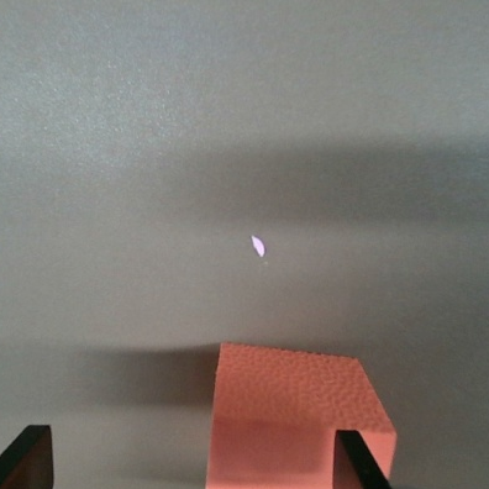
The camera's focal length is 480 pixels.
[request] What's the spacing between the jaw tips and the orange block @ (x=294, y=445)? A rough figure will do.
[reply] Distance is 4 cm.
